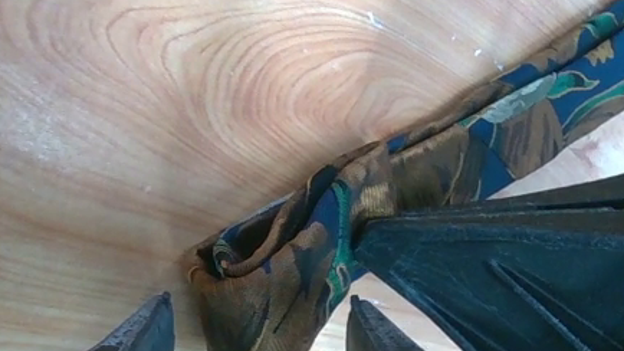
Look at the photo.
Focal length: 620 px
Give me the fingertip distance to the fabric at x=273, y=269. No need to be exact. About 0.01m straight-line.
